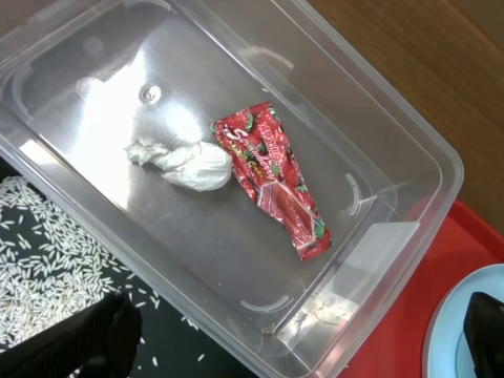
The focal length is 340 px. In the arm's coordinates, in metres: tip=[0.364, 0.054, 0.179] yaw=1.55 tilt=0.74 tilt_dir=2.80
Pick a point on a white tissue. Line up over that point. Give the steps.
White tissue: pixel (195, 166)
Where the gripper would land: (236, 284)
Error right in the picture: about -0.037 m
Error up in the picture: about 0.083 m
Picture right, in the arm's axes = (cos(yaw), sin(yaw)) = (cos(1.55), sin(1.55)) = (0.021, 1.000)
Picture up, in the arm's axes = (-sin(yaw), cos(yaw)) = (-1.000, 0.021)
Move = error right * picture right + error up * picture up = -0.037 * (0.021, 1.000) + 0.083 * (-1.000, 0.021) = (-0.084, -0.035) m
New position = tip + move = (0.364, 0.054) + (-0.084, -0.035) = (0.280, 0.019) m
Length of the move = sqrt((-0.084)^2 + (-0.035)^2) = 0.091 m
Lined up already (within 0.02 m)? 0.091 >= 0.02, so no
